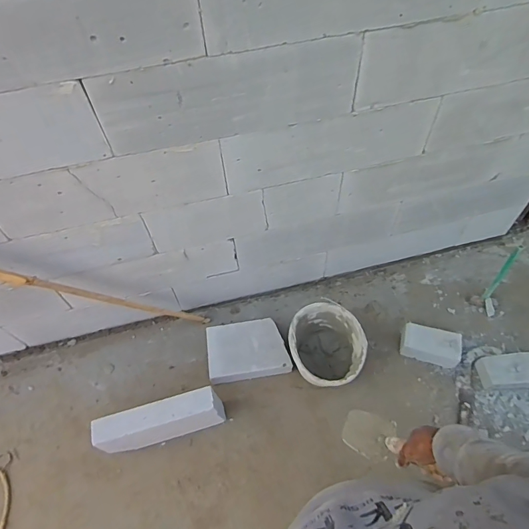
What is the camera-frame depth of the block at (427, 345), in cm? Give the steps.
Edges: (400, 338), (462, 353)
Physical size across the view ≈ 23.7 cm
Apparent size = √((462 − 400)² + (353 − 338)²) = 64 px
Focal length ≈ 390 px
Distance from the camera = focal length × physical size ÷ apparent size = 390 × 23.7 ÷ 64 = 144.4 cm
